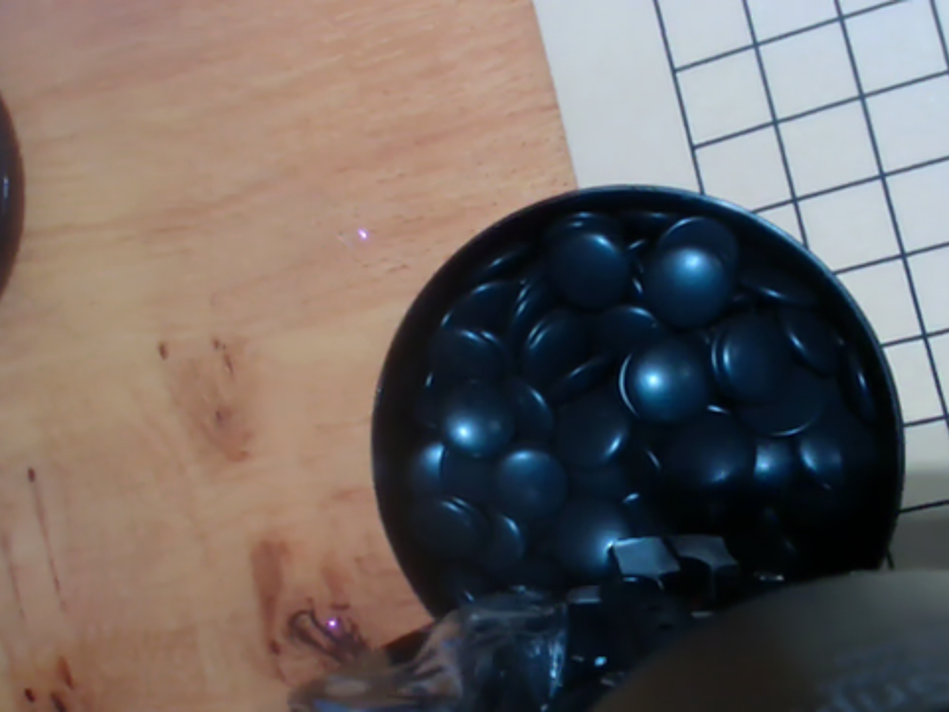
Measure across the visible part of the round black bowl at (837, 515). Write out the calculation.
Actual size ≈ 12.5 cm
Edges: (374, 415), (886, 366)
Apparent size = √((886 − 374)² + (415 − 366)²) = 514 px
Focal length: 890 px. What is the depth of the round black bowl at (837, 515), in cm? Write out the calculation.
Depth = focal length × actual size ÷ apparent size = 890 × 12.5 ÷ 514 = 21.6 cm
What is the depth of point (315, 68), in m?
0.285
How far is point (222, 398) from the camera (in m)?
0.293
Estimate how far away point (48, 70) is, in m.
0.306
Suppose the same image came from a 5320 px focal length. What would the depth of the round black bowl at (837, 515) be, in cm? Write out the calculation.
Depth = focal length × actual size ÷ apparent size = 5320 × 12.5 ÷ 514 = 129.4 cm
